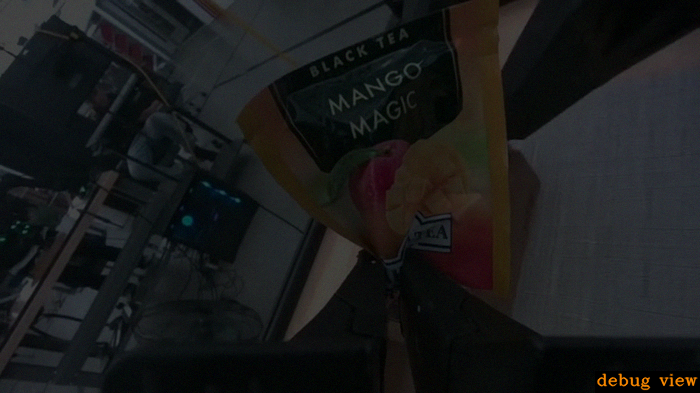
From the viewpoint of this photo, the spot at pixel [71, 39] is 205 cm away.
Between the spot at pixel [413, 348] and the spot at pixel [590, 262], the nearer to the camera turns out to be the spot at pixel [413, 348].
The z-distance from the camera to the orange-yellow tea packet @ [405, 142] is 9 cm.
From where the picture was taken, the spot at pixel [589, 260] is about 24 cm away.
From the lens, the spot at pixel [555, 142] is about 30 cm away.
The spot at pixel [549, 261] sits 26 cm from the camera.
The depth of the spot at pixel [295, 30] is 359 cm.
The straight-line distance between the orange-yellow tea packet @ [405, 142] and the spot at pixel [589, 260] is 22 cm.
